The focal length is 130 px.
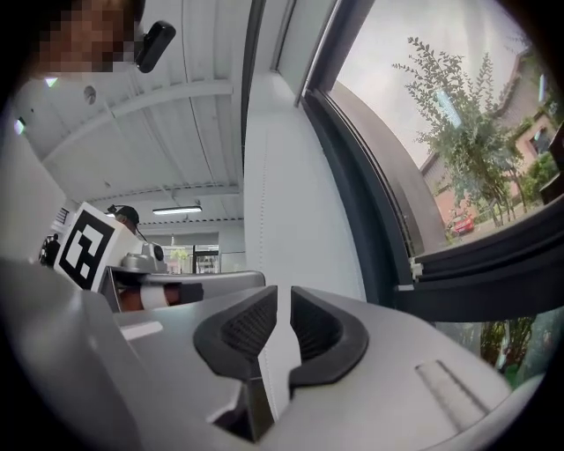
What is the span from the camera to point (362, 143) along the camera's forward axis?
28.3cm

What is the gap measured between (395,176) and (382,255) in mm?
183

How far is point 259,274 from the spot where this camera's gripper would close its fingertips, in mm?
20

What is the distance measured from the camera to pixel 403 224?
20.9cm

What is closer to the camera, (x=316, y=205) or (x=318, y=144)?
(x=316, y=205)

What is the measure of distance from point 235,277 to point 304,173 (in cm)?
28.6

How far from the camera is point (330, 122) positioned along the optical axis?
1.205 feet

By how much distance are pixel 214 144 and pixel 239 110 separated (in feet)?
2.318

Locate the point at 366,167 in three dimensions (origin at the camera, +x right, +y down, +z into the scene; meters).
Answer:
(0.193, -0.131, 0.270)

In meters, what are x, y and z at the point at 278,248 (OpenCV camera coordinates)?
(-0.011, 0.046, 0.239)

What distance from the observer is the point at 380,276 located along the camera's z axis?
0.729 feet

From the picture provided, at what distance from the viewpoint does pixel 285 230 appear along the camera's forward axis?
0.255 m

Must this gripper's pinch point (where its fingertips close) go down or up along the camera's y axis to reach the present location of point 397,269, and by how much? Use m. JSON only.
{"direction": "down", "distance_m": 0.038}

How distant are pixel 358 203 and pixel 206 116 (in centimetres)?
191.5

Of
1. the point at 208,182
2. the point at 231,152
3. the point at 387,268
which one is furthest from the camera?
the point at 208,182

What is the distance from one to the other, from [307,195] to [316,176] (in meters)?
0.069

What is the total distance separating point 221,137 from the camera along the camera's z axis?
5.086ft

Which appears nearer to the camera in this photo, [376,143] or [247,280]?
[247,280]

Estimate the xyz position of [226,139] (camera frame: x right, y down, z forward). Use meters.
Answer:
(-0.795, -1.175, 1.594)

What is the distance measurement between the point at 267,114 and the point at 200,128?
164.4 centimetres

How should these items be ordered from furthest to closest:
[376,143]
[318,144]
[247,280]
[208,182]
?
1. [208,182]
2. [318,144]
3. [376,143]
4. [247,280]

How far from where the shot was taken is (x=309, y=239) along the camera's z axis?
26.0 cm

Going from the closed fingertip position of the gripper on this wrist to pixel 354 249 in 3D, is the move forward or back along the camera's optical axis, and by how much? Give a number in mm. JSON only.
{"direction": "forward", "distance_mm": 163}

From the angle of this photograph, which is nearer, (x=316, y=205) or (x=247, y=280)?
(x=247, y=280)

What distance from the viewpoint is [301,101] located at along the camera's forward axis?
1.505 feet

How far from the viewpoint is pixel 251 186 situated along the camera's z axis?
26.8cm

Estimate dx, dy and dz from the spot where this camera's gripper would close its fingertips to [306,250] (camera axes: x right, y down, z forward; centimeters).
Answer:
(5.0, -0.1, 14.4)
